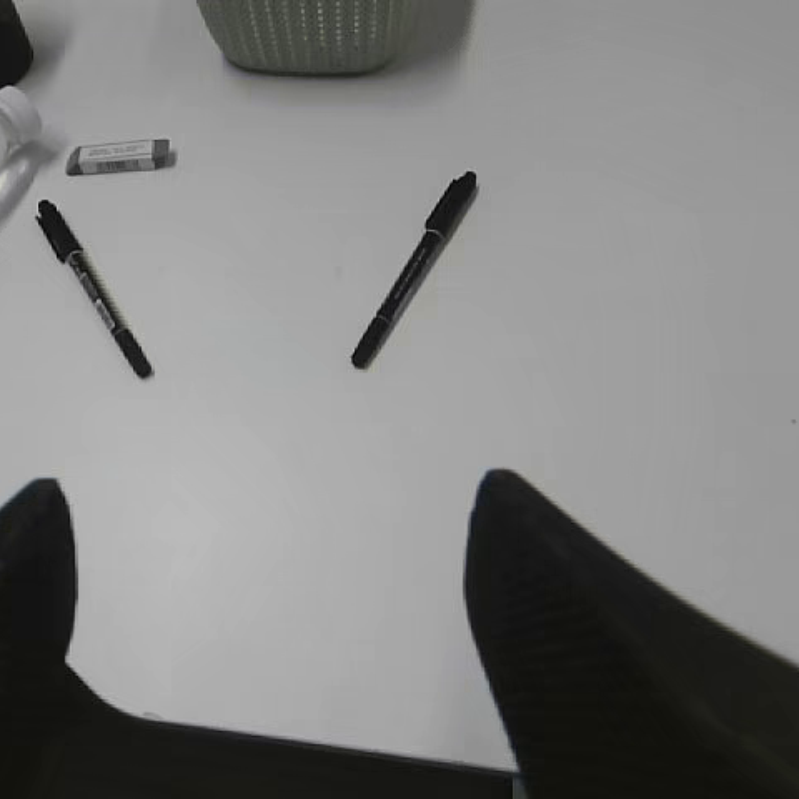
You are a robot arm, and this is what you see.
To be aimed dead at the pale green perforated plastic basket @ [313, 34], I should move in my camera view up.
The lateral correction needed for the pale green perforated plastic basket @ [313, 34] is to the right.
